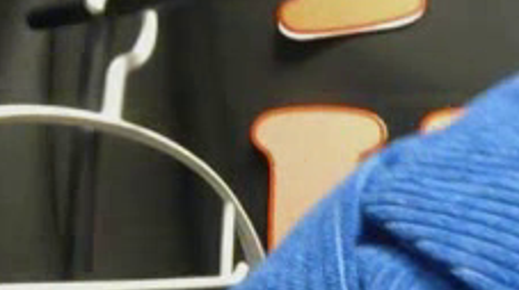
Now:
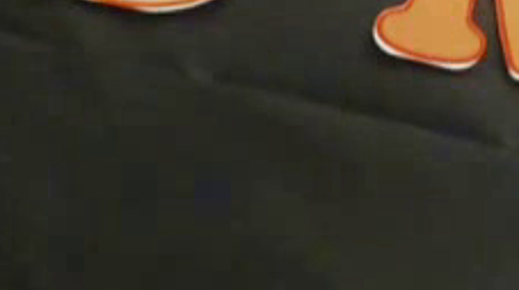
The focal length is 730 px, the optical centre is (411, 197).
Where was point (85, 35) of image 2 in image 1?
out of view
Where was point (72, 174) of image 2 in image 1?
out of view
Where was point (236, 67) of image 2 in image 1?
out of view
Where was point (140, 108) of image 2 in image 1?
out of view
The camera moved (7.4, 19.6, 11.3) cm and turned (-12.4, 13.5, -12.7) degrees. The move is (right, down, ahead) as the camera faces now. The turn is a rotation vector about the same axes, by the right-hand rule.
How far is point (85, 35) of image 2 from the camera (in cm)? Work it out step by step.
Same point in image 1: out of view, so can't triangulate
Depth by eye ≈ 70.5 cm
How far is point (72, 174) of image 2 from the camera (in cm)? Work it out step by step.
Same point in image 1: out of view, so can't triangulate
Depth by eye ≈ 73.8 cm
